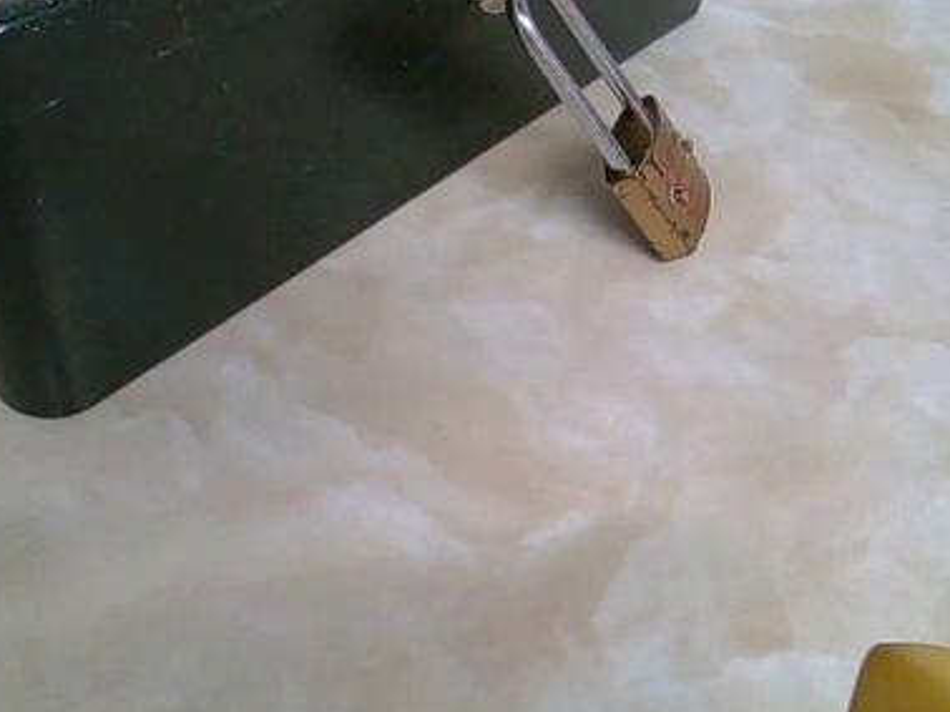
To open up the sideways distance to the tiny brass padlock at [662, 174], should the arm shift left or right as seen by the wrist camera? -> left
If the camera swivels sideways, in which direction, right or left, is the dark painted tin at [194, 94] lost before it is ever centred? -> right
